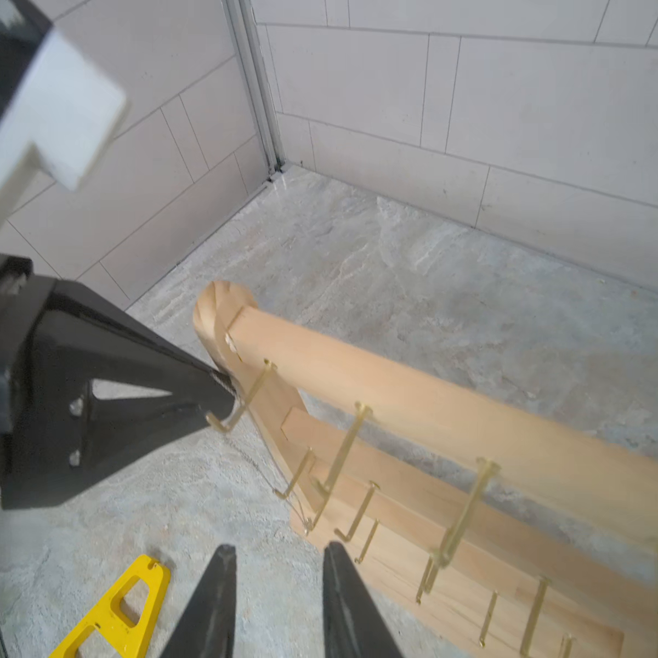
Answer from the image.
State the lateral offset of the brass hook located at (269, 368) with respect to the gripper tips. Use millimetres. Left: 4 mm
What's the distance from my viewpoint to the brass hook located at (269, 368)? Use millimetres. 146 mm
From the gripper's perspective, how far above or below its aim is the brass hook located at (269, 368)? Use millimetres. Up: 16 mm
